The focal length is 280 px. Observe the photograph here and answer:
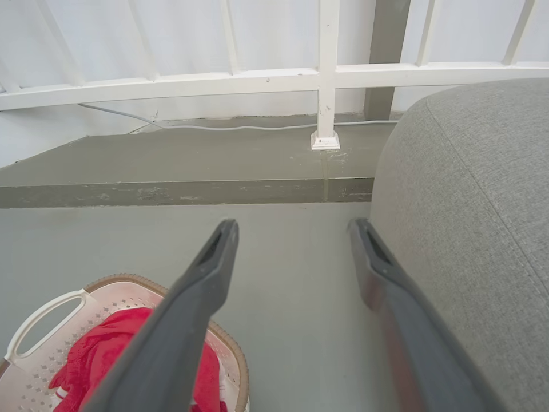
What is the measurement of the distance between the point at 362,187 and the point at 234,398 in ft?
1.520

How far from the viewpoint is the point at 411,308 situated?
6.9 centimetres

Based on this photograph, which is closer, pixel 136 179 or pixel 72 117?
pixel 136 179

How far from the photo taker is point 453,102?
301mm

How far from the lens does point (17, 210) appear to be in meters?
0.752

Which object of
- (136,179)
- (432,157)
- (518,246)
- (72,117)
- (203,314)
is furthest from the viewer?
(72,117)

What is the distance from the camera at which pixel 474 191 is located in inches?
8.57

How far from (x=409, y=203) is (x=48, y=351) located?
47.2 cm

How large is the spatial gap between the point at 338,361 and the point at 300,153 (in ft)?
1.515

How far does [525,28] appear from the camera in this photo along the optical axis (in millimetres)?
503

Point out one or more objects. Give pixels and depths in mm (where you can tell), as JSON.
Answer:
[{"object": "white railing", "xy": [318, 75], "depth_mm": 593}, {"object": "loose cable", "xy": [238, 127]}]

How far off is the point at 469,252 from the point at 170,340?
0.216m

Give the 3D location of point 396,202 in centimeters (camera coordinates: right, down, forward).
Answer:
(14.4, -0.4, 32.6)

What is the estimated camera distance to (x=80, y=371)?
351 millimetres

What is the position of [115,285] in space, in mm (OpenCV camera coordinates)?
(-221, 111, 395)

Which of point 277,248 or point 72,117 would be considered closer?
point 277,248

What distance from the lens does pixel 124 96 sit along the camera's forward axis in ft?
2.154

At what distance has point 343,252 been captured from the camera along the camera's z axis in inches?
21.76
